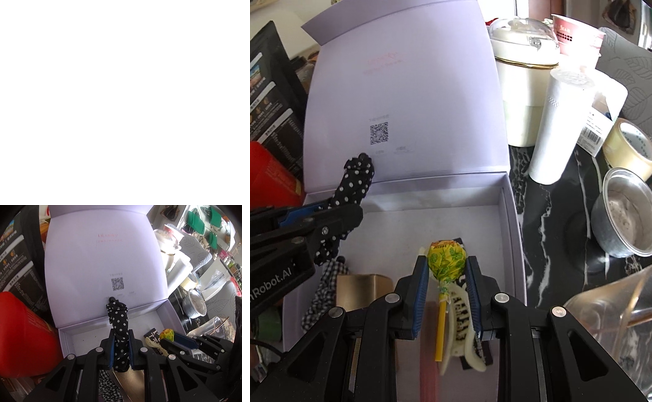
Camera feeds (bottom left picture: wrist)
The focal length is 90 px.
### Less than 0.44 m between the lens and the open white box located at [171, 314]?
Yes

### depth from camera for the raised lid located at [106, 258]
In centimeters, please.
12.9 cm

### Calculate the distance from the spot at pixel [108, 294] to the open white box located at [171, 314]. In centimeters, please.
14.3 cm

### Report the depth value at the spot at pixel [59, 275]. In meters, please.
0.109 m

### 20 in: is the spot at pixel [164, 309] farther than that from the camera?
No

